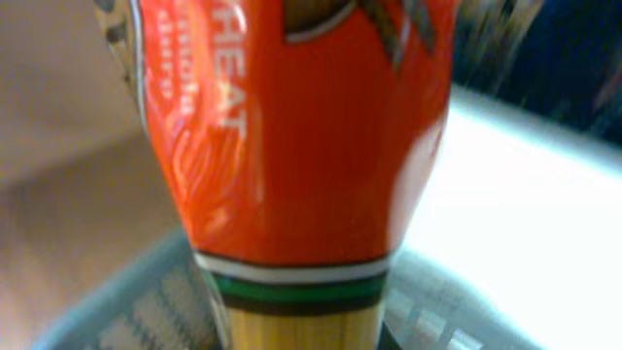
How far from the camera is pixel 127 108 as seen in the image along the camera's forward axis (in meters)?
0.881

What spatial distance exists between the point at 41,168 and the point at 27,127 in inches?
4.21

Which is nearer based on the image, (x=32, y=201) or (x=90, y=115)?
(x=32, y=201)

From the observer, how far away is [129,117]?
896 mm

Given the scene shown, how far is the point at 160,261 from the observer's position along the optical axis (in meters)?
0.324

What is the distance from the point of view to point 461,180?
0.375 meters

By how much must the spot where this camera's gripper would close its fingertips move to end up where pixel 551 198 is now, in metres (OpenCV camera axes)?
(0.246, -0.011, 0.221)

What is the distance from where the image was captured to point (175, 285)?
35.4 cm

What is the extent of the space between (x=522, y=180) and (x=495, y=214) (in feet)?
0.181

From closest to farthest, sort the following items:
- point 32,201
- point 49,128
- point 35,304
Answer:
1. point 35,304
2. point 32,201
3. point 49,128

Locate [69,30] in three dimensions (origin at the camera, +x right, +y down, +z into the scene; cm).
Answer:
(-53.3, -32.2, 69.7)

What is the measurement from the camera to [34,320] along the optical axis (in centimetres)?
52.5

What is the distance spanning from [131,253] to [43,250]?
0.569ft

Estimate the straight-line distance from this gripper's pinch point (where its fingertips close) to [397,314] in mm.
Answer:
308

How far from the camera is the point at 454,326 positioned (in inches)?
12.47

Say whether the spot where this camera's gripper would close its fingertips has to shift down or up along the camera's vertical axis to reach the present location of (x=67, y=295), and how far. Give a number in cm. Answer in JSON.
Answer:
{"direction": "down", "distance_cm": 18.0}

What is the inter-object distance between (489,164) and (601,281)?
157 millimetres

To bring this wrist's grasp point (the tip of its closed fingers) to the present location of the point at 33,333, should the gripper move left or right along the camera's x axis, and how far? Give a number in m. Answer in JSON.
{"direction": "left", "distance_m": 0.447}

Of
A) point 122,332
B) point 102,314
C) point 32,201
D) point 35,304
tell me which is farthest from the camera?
point 32,201

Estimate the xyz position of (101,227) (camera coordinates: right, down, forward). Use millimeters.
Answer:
(-439, 113, 665)

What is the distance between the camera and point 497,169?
0.340 metres

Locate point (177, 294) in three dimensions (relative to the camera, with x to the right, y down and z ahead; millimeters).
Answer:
(-151, 138, 362)

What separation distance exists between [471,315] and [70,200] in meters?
0.814

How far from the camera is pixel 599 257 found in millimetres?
309

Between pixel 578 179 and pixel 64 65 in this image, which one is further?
pixel 64 65

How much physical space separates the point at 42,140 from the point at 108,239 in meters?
0.344

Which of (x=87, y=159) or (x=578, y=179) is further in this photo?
(x=87, y=159)
